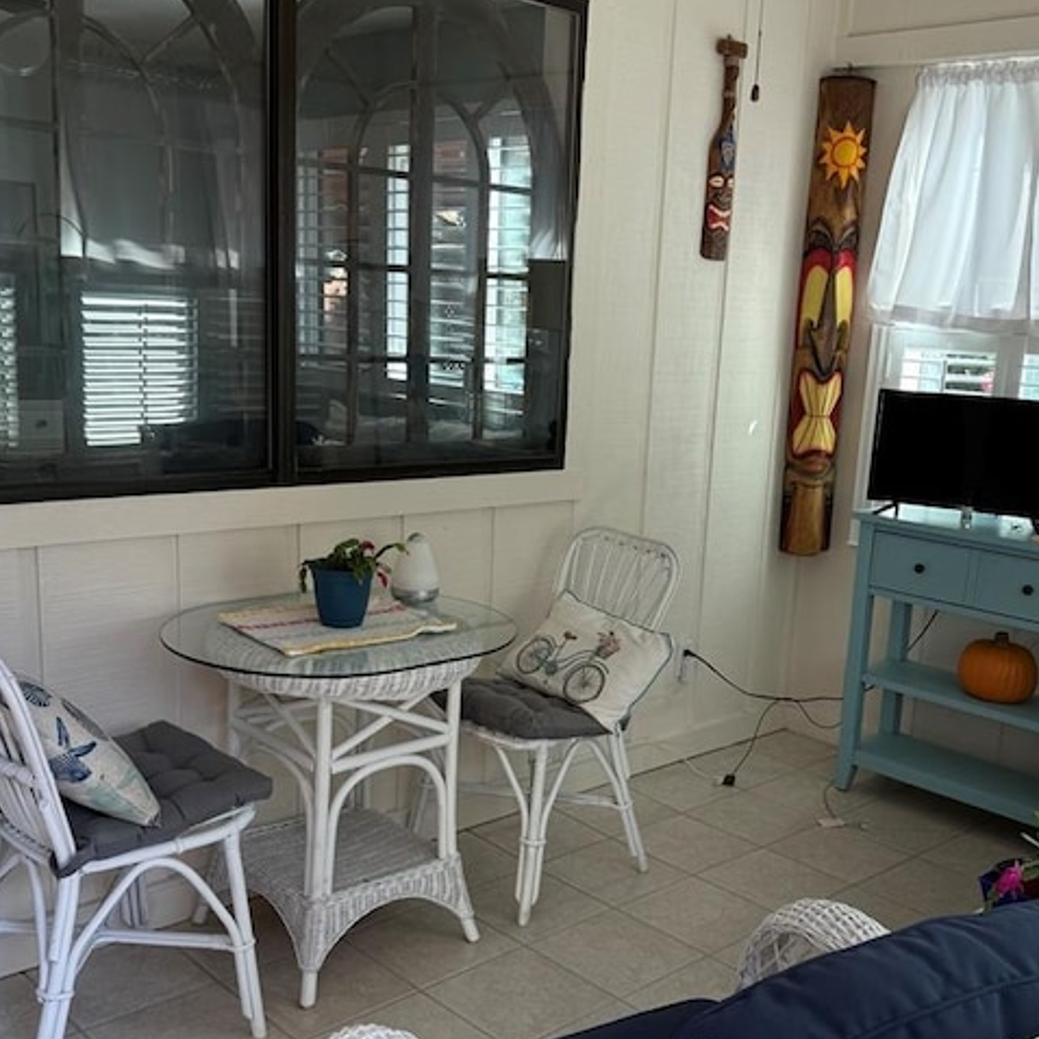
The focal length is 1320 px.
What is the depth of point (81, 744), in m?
2.297
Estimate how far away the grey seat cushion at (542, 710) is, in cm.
318.9
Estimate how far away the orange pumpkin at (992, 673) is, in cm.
383.6
